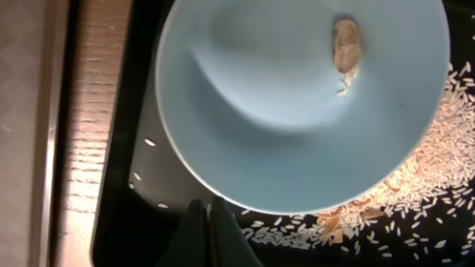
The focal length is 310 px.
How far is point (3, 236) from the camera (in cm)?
17.7
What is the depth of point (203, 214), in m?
0.081
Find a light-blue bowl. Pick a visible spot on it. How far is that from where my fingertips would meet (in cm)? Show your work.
Where the fingertips would meet: at (200, 224), depth: about 9.5 cm
Light-blue bowl: at (287, 146), depth: about 17.3 cm
Forward = object depth - fingertip depth = 17.3 - 9.5 = 7.8 cm
Right of the fingertips: about 4.8 cm
Down from the fingertips: about -1.5 cm
Straight-line distance = sqrt(forward^2 + right^2 + down^2) = sqrt(7.8^2 + 4.8^2 + (-1.5)^2) = 9.3 cm
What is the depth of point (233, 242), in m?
0.066
